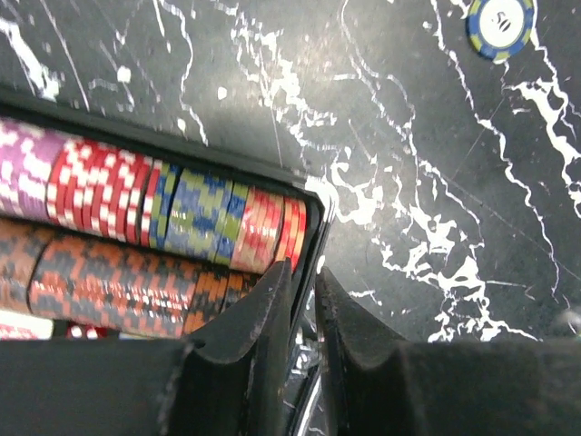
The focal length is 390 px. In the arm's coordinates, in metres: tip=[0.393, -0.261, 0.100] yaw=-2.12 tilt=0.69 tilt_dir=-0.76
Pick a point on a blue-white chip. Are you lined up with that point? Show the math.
Blue-white chip: pixel (499, 20)
Spot straight below the gripper: (289, 246)
Offset right in the picture ≈ 0.125 m
Offset up in the picture ≈ 0.115 m
Picture right, in the arm's axes = (cos(yaw), sin(yaw)) = (cos(-2.12), sin(-2.12)) = (-0.522, -0.853)
Picture up, in the arm's axes = (-sin(yaw), cos(yaw)) = (0.853, -0.522)
Move = offset right * picture right + offset up * picture up = 0.125 * (-0.522, -0.853) + 0.115 * (0.853, -0.522) = (0.033, -0.167) m
New position = tip + move = (0.393, -0.261) + (0.033, -0.167) = (0.426, -0.428) m
Distance to move = sqrt(0.033^2 + (-0.167)^2) = 0.170 m
Lined up (within 0.02 m)? 0.170 >= 0.02, so no
